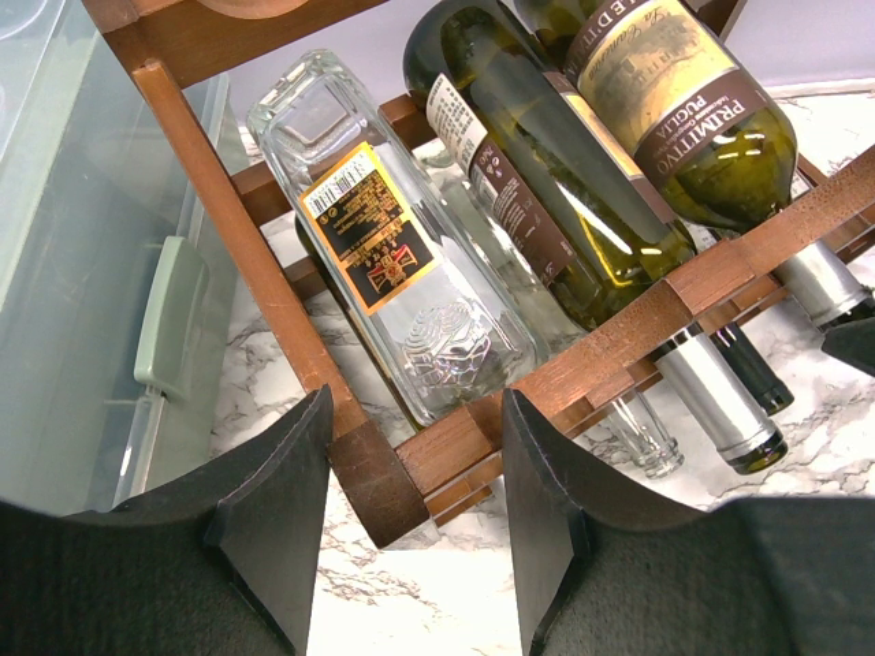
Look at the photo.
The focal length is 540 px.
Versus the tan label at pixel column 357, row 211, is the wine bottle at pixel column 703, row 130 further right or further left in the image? right
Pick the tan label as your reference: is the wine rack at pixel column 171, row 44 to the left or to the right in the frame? left
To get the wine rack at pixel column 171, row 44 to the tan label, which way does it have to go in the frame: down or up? down
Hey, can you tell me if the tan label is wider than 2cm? yes
